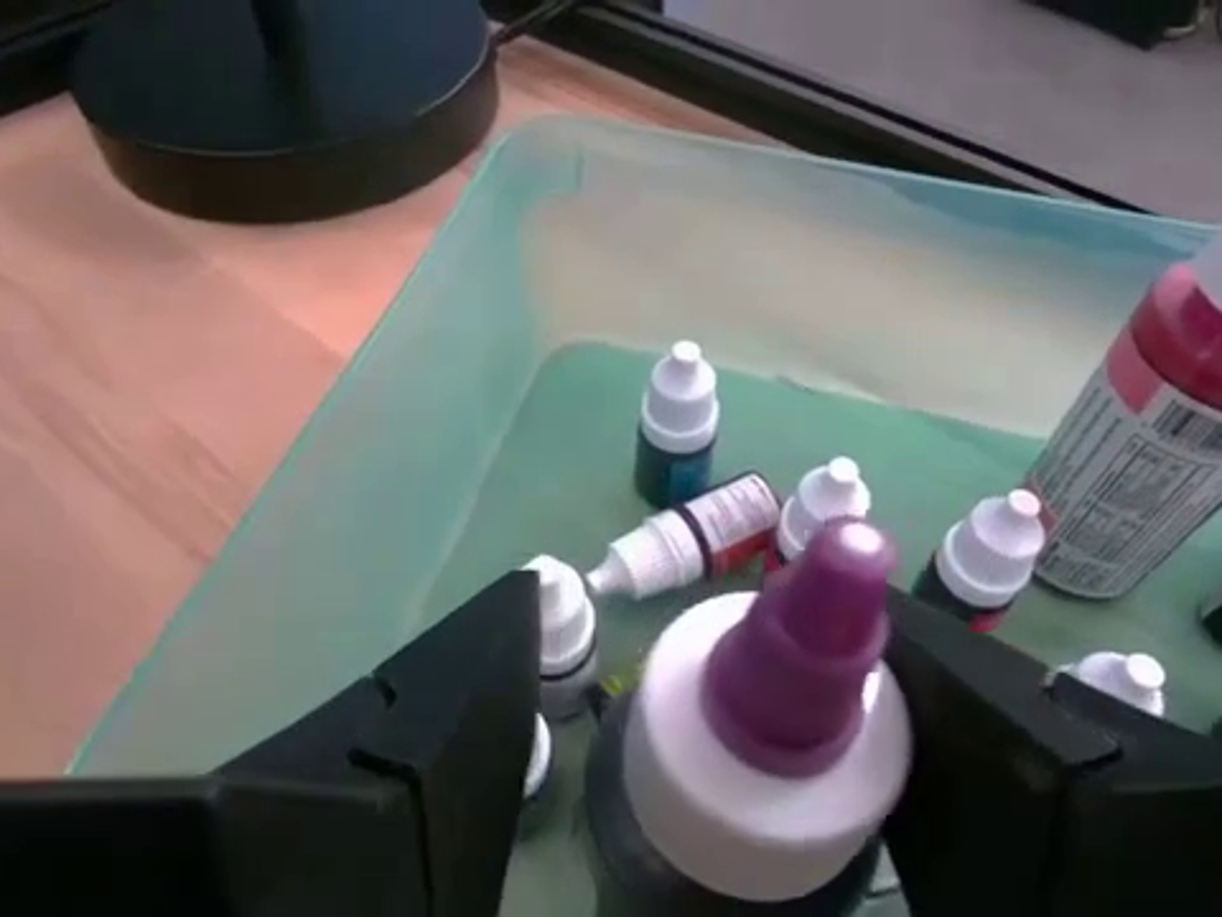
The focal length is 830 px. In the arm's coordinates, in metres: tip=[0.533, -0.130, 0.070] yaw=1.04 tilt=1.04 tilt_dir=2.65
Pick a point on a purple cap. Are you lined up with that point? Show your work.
Purple cap: pixel (795, 658)
Where the gripper would land if lowered straight down: (685, 797)
Error right in the image ≈ 0.005 m
Error up in the image ≈ -0.027 m, after correcting for the viewing angle (in raw pixels, the point is above the landing spot)
Image right, in the arm's axes = (cos(yaw), sin(yaw)) = (cos(1.04), sin(1.04)) = (0.506, 0.862)
Image up, in the arm's axes = (-sin(yaw), cos(yaw)) = (-0.862, 0.506)
Move = error right × image right + error up × image up = 0.005 × (0.506, 0.862) + (-0.027) × (-0.862, 0.506) = (0.026, -0.009) m
New position = tip + move = (0.533, -0.130) + (0.026, -0.009) = (0.559, -0.139) m
Length of the move = √(0.026² + (-0.009)²) = 0.028 m
Lined up (within 0.02 m)? 0.028 ≥ 0.02, so no
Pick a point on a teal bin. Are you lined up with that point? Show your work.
Teal bin: pixel (902, 304)
Where the gripper would land if lowered straight down: (685, 797)
Error right in the image ≈ 0.070 m
Error up in the image ≈ 0.134 m
Image right, in the arm's axes = (cos(yaw), sin(yaw)) = (cos(1.04), sin(1.04)) = (0.506, 0.862)
Image up, in the arm's axes = (-sin(yaw), cos(yaw)) = (-0.862, 0.506)
Move = error right × image right + error up × image up = 0.070 × (0.506, 0.862) + 0.134 × (-0.862, 0.506) = (-0.080, 0.128) m
New position = tip + move = (0.533, -0.130) + (-0.080, 0.128) = (0.453, -0.002) m
Length of the move = √((-0.080)² + 0.128²) = 0.151 m
Lined up (within 0.02 m)? 0.151 ≥ 0.02, so no
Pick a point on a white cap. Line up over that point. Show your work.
White cap: pixel (994, 543)
Where the gripper would land if lowered straight down: (685, 797)
Error right in the image ≈ 0.064 m
Error up in the image ≈ 0.039 m
Image right, in the arm's axes = (cos(yaw), sin(yaw)) = (cos(1.04), sin(1.04)) = (0.506, 0.862)
Image up, in the arm's axes = (-sin(yaw), cos(yaw)) = (-0.862, 0.506)
Move = error right × image right + error up × image up = 0.064 × (0.506, 0.862) + 0.039 × (-0.862, 0.506) = (-0.001, 0.075) m
New position = tip + move = (0.533, -0.130) + (-0.001, 0.075) = (0.532, -0.055) m
Length of the move = √((-0.001)² + 0.075²) = 0.075 m
Lined up before the move (within 0.02 m)? 0.075 ≥ 0.02, so no
